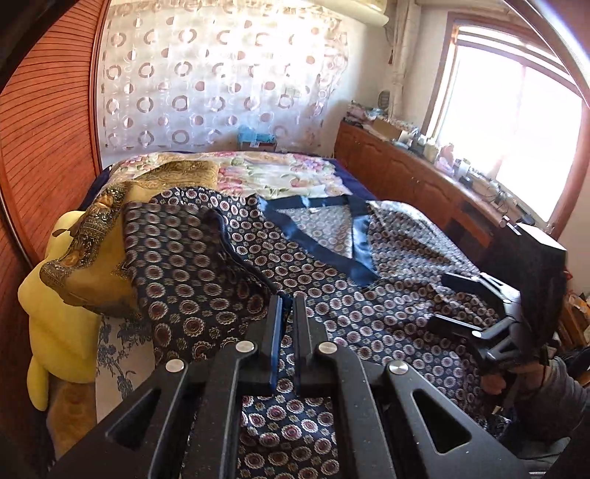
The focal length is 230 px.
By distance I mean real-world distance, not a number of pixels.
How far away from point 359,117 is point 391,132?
0.434 meters

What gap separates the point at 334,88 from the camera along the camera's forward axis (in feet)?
5.879

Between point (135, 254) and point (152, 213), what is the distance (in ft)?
0.202

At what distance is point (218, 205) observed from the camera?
31.3 centimetres

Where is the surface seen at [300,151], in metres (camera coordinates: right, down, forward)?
(0.110, -0.972, 2.133)

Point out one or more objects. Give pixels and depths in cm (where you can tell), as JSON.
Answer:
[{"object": "gold patterned cloth", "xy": [111, 228], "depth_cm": 21.9}, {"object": "wooden dresser", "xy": [406, 177], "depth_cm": 152.5}, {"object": "yellow plush toy", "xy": [55, 317]}]

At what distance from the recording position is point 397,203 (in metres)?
0.553

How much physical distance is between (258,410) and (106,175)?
1193mm

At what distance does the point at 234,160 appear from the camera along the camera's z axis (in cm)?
120.2

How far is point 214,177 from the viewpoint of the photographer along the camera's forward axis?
0.358 metres

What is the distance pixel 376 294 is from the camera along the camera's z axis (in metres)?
0.298

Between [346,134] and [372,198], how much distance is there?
4.015 feet

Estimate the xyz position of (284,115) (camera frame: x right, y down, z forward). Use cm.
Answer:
(-4.4, -122.2, 185.0)

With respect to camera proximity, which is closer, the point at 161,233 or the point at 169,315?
the point at 169,315

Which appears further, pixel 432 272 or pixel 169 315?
pixel 432 272

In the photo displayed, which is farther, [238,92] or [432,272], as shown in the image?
[238,92]

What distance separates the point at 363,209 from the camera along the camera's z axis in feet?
1.526

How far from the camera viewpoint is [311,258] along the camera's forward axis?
0.333 m
